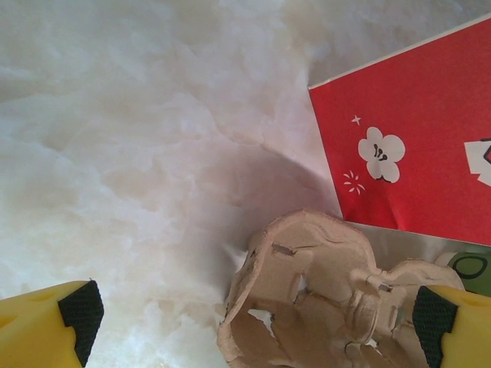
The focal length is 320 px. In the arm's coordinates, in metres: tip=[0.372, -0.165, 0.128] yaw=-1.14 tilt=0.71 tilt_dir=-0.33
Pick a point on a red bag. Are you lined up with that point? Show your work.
Red bag: at (431, 139)
Going straight down, the gripper lands at: (160, 245)
Offset right in the image ≈ 0.116 m
Offset up in the image ≈ 0.060 m
Image right, in the arm's axes = (cos(yaw), sin(yaw)) = (cos(-1.14), sin(-1.14)) = (0.418, -0.909)
Image up, in the arm's axes = (-sin(yaw), cos(yaw)) = (0.909, 0.418)
Move = offset right · image right + offset up · image up = 0.116 · (0.418, -0.909) + 0.060 · (0.909, 0.418) = (0.103, -0.080) m
Goal = tip + move = (0.372, -0.165) + (0.103, -0.080) = (0.475, -0.245) m
Distance to move = √(0.103² + (-0.080)²) = 0.130 m
Lined up (within 0.02 m)? 0.130 ≥ 0.02, so no
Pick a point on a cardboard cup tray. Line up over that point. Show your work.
Cardboard cup tray: at (317, 309)
Going straight down, the gripper lands at: (160, 245)
Offset right in the image ≈ 0.105 m
Offset up in the image ≈ -0.051 m
Image right, in the arm's axes = (cos(yaw), sin(yaw)) = (cos(-1.14), sin(-1.14)) = (0.418, -0.909)
Image up, in the arm's axes = (-sin(yaw), cos(yaw)) = (0.909, 0.418)
Move = offset right · image right + offset up · image up = 0.105 · (0.418, -0.909) + (-0.051) · (0.909, 0.418) = (-0.002, -0.117) m
Goal = tip + move = (0.372, -0.165) + (-0.002, -0.117) = (0.370, -0.282) m
Distance to move = √((-0.002)² + (-0.117)²) = 0.117 m
Lined up before the move (within 0.02 m)? 0.117 ≥ 0.02, so no
